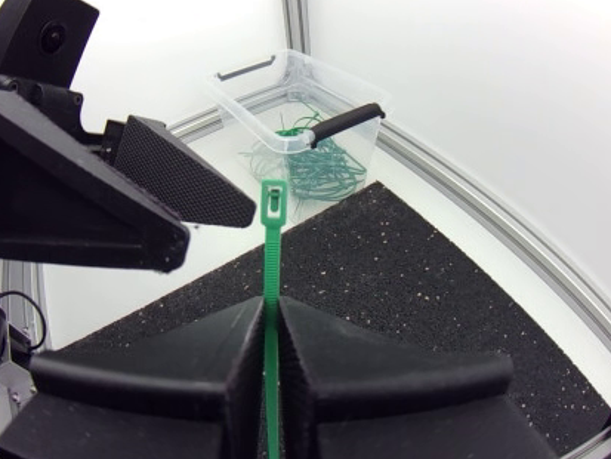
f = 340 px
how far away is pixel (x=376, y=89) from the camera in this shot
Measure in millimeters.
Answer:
444
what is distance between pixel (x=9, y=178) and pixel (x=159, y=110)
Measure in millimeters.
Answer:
659
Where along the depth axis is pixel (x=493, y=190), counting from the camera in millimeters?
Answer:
495
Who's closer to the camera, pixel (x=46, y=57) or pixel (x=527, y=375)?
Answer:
pixel (x=46, y=57)
